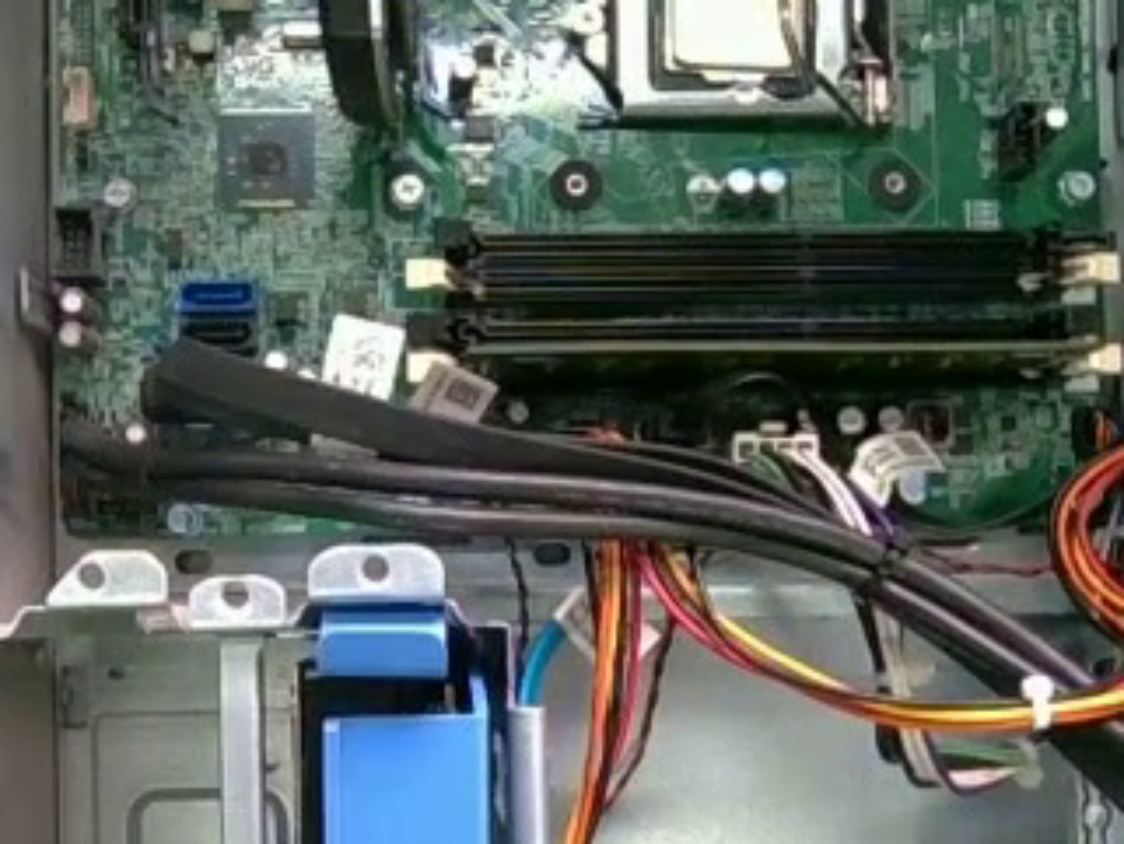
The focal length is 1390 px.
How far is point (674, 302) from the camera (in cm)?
31.0
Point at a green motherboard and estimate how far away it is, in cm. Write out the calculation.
Location: (211, 169)
Opposite edges: (57, 92), (1094, 92)
Span in pixels = 1094 - 57 = 1037 px
Physical span ≈ 24.1 cm
Depth = focal length · physical span / span in pixels = 1390 · 24.1 / 1037 = 32.3 cm
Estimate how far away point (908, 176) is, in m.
0.32
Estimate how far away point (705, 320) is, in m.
0.31
